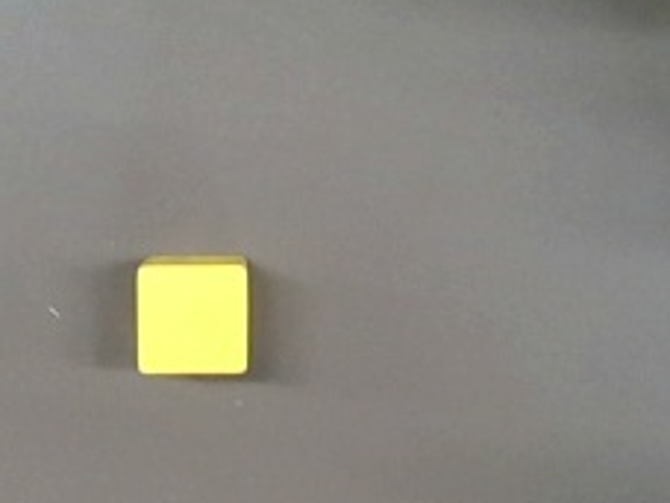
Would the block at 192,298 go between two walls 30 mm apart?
no

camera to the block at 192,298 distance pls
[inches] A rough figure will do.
The block at 192,298 is at a depth of 20 in.

